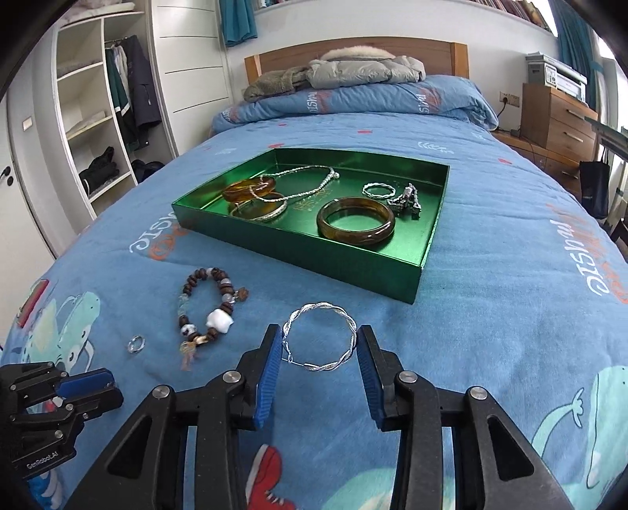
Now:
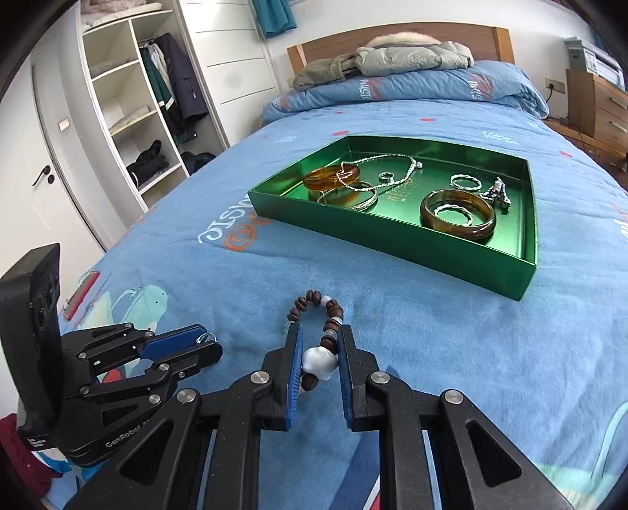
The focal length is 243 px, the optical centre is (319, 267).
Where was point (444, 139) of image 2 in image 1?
[373, 149]
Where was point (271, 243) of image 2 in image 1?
[185, 253]
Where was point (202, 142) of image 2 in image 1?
[153, 151]
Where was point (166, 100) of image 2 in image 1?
[122, 105]
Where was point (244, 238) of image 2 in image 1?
[164, 248]
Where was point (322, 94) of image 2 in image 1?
[271, 106]
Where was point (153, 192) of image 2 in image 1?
[103, 200]
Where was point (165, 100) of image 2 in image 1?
[121, 106]
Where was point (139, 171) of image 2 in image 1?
[91, 177]
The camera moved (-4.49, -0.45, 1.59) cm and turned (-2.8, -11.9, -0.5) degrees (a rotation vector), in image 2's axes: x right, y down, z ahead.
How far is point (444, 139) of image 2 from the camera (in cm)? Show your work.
Match in image 1: (373, 149)
Lens distortion: too large to triangulate
Depth ≈ 38.8 cm
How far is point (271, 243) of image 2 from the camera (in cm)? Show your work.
Match in image 1: (185, 253)
Lens distortion: too large to triangulate
Depth ≈ 24.4 cm
